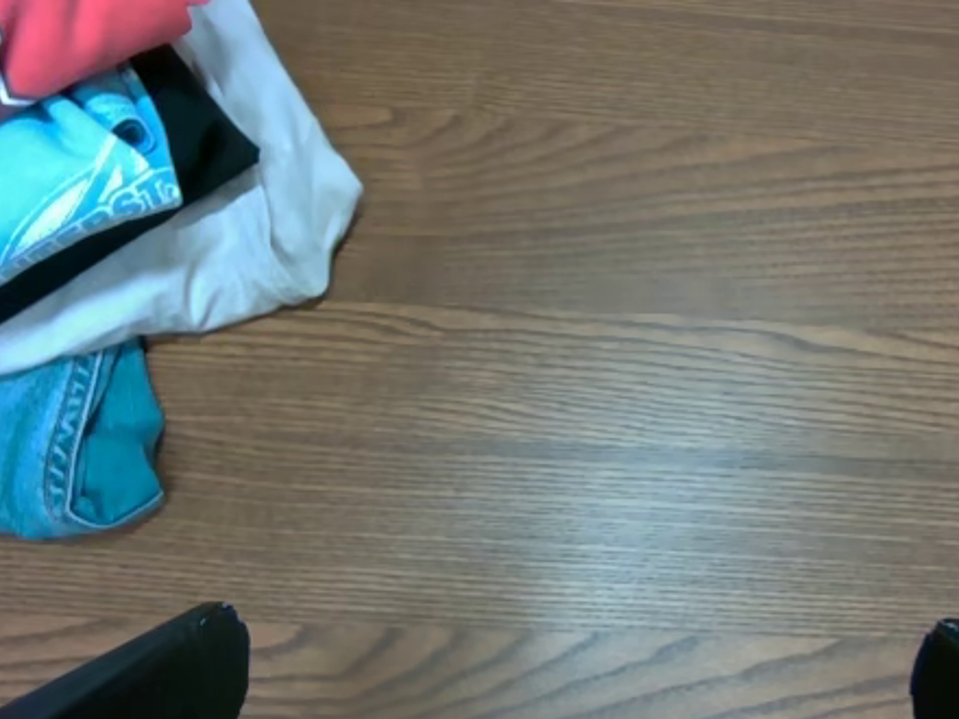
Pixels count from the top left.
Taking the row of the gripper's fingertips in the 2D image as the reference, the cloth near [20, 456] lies above it.
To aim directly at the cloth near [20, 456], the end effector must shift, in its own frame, down.
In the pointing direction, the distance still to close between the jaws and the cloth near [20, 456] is 7.5 in.
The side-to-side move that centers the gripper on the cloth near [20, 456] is 9.7 in left.
